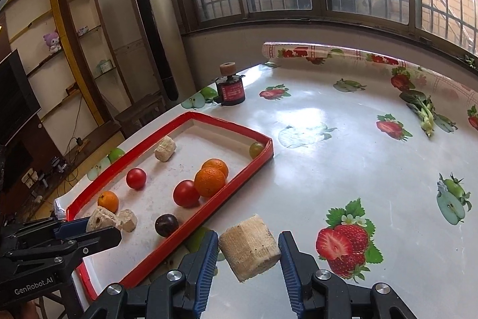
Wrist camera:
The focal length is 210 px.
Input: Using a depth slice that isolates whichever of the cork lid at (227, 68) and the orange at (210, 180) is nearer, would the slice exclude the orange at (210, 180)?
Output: No
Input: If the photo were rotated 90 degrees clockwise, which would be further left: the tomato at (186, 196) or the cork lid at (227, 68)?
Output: The tomato
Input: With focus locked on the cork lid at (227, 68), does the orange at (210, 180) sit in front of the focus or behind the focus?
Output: In front of the focus
